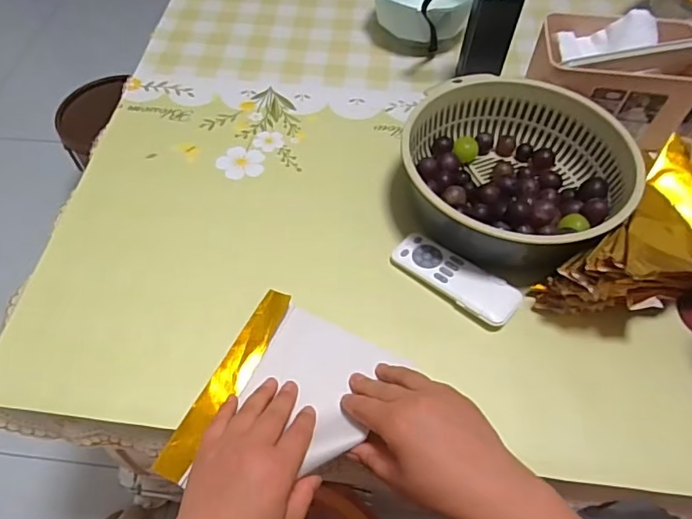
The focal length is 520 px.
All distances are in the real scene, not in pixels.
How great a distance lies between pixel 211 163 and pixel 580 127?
412mm

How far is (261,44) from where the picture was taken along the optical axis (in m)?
0.763

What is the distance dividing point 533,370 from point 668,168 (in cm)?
23.3

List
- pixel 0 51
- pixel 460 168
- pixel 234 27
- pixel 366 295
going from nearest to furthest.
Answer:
1. pixel 366 295
2. pixel 460 168
3. pixel 234 27
4. pixel 0 51

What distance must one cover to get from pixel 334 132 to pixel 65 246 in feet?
1.111

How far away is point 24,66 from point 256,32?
1.627 metres

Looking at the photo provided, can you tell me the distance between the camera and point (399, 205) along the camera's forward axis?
0.589m

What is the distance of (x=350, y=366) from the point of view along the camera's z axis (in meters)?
0.466

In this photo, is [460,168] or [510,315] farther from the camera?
[460,168]

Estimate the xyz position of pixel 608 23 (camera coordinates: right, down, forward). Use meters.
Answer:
(0.305, -0.275, 0.653)

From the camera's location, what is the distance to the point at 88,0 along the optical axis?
2.009 meters

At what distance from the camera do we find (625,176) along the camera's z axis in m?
0.529

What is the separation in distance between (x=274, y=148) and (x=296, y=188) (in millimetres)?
68

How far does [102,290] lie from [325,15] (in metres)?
0.533

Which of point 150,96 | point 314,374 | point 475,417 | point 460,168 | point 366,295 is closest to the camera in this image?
point 475,417

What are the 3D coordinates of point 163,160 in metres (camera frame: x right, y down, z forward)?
(-0.218, -0.117, 0.614)

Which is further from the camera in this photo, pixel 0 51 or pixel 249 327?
pixel 0 51

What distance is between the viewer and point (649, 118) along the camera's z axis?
60.8 centimetres

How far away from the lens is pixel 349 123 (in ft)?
2.187

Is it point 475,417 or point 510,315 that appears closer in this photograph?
point 475,417

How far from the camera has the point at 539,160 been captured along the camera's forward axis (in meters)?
0.609

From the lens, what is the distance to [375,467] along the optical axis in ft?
1.247

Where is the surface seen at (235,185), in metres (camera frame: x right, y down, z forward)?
(-0.130, -0.085, 0.602)
